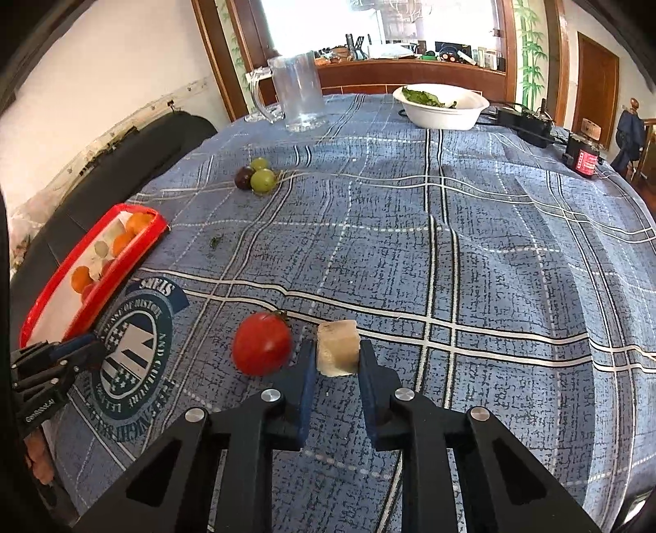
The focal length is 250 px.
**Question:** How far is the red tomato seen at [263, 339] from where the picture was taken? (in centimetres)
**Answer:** 12

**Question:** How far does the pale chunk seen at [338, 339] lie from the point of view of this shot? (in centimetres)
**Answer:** 12

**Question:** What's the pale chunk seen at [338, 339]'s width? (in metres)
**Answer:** 0.02

